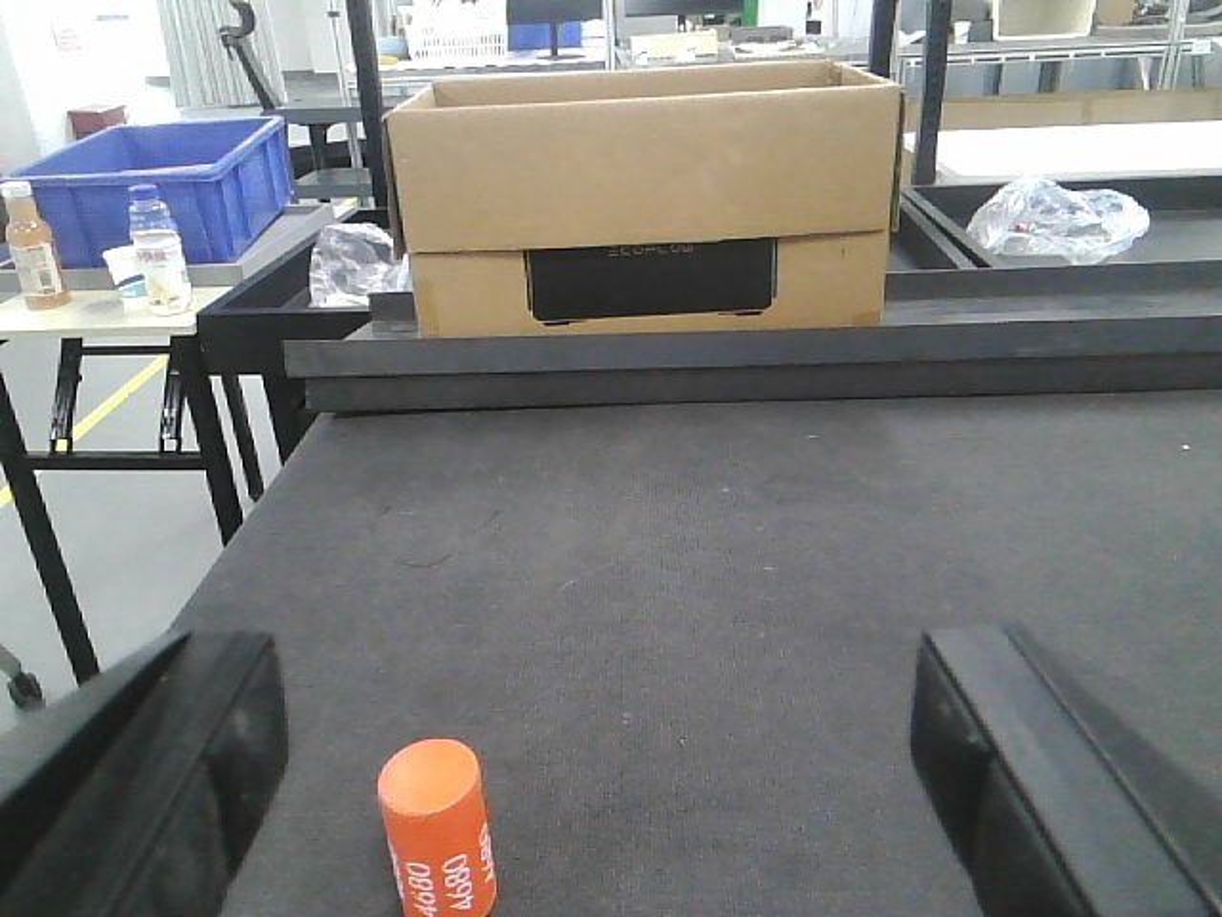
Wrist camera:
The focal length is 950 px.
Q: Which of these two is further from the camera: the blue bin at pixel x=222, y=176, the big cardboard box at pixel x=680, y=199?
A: The blue bin is deeper.
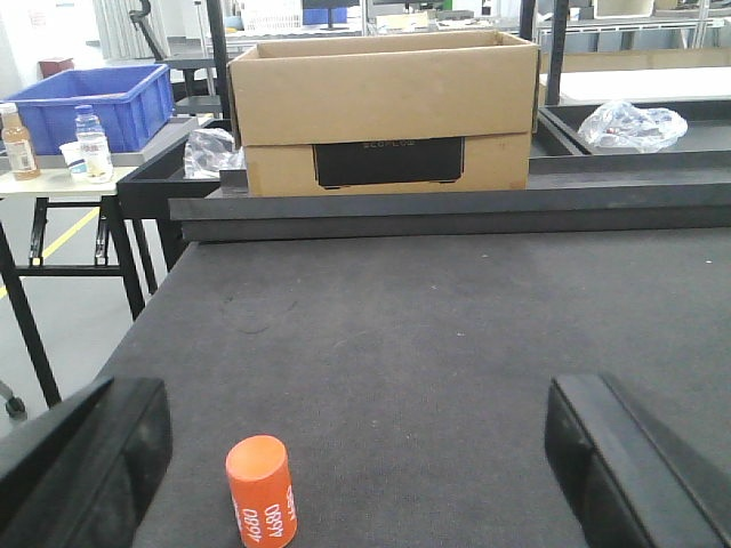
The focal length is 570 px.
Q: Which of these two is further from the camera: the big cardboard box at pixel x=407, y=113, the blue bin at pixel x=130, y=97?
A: The blue bin is deeper.
